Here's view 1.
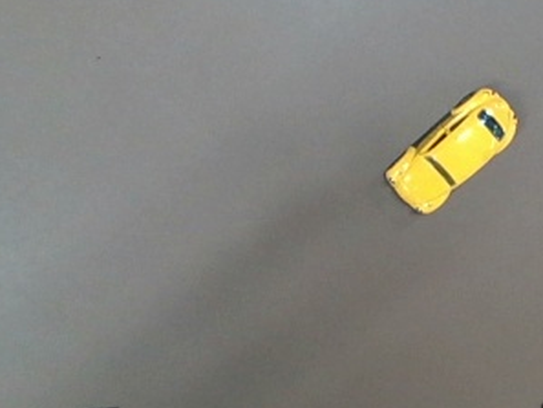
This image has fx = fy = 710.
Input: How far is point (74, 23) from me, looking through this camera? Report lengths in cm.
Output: 54.2 centimeters
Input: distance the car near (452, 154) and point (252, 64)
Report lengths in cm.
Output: 16.3 centimeters
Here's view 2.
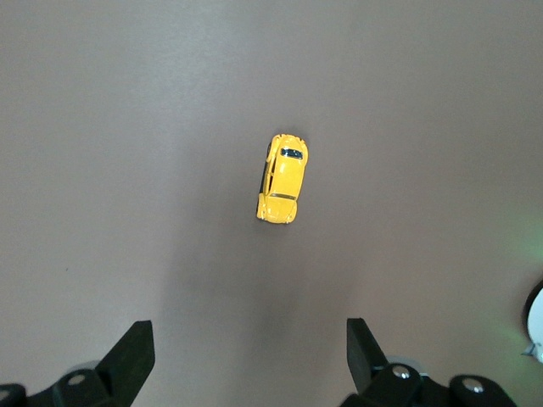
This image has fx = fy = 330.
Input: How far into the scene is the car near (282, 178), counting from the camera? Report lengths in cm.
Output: 37.6 centimeters
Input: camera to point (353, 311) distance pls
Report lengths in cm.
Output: 46.6 centimeters
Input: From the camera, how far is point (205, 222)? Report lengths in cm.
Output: 40.1 centimeters
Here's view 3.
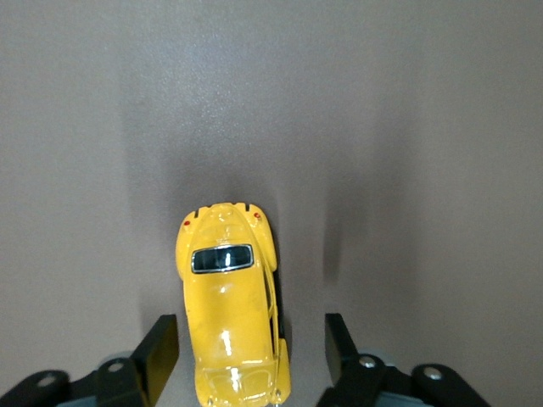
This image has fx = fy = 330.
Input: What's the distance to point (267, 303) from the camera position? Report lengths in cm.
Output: 15.3 centimeters
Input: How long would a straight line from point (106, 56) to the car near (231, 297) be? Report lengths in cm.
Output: 12.9 centimeters
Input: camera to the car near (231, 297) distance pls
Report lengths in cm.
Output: 14.5 centimeters
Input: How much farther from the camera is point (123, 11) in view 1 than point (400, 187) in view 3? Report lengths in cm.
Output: 36.3 centimeters
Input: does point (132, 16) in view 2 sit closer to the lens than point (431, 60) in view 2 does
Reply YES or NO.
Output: YES
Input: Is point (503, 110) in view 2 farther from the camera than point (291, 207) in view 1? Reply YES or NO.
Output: NO
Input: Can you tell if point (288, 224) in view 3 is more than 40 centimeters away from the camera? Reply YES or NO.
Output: NO
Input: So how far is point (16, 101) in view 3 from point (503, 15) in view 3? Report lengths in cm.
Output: 24.5 centimeters
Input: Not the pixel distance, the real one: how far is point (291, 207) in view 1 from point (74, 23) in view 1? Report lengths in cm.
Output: 21.2 centimeters
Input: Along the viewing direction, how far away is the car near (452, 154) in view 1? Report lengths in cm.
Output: 50.5 centimeters
